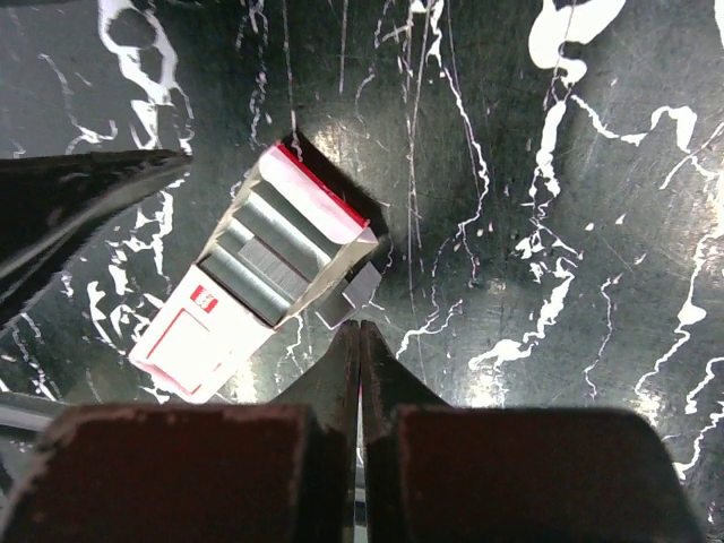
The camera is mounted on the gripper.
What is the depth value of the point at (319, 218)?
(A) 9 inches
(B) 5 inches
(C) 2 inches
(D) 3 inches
(B) 5 inches
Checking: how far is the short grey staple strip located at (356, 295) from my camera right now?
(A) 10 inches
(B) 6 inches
(B) 6 inches
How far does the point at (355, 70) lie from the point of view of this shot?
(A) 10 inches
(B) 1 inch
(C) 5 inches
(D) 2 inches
(C) 5 inches
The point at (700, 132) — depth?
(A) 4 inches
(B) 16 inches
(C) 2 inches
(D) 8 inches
(A) 4 inches
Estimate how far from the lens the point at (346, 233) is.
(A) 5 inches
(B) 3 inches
(A) 5 inches
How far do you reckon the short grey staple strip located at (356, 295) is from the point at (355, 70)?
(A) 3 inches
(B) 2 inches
(A) 3 inches
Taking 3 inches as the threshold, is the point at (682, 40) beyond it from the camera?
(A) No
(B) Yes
(B) Yes
